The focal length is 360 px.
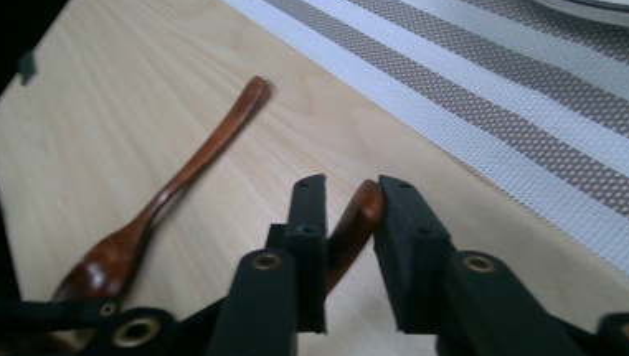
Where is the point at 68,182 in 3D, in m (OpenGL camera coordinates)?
(-0.189, -0.003, -0.274)

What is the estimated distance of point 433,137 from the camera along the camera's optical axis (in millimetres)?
150

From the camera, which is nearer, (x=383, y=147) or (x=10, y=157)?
(x=383, y=147)

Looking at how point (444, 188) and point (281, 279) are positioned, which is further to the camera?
point (444, 188)

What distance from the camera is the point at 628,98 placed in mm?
122

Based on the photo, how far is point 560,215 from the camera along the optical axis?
0.398 ft

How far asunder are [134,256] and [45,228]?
0.402ft

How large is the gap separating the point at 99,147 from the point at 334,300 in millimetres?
218

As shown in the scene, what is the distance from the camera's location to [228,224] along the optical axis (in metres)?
0.188

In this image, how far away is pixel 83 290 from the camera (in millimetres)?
206

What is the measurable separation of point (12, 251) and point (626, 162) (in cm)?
38.8

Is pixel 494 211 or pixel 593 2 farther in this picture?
pixel 494 211

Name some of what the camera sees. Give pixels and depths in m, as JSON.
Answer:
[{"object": "striped placemat", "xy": [545, 104], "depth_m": 0.133}]

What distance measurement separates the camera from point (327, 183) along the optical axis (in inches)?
6.59

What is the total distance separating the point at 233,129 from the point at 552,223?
0.508ft

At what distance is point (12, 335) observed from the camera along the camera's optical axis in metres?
0.144

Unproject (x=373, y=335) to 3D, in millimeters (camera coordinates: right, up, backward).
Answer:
(23, -61, -139)

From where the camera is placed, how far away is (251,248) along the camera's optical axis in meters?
0.177
